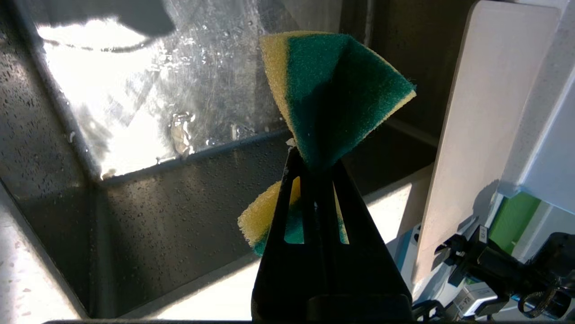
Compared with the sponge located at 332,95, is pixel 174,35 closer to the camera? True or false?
False
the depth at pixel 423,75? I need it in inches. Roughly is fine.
18 in
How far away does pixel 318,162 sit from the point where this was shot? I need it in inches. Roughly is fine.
4 in
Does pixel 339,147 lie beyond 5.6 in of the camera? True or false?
False
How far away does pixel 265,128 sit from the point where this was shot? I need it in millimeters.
485 mm
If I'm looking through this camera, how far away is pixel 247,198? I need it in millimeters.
372 mm
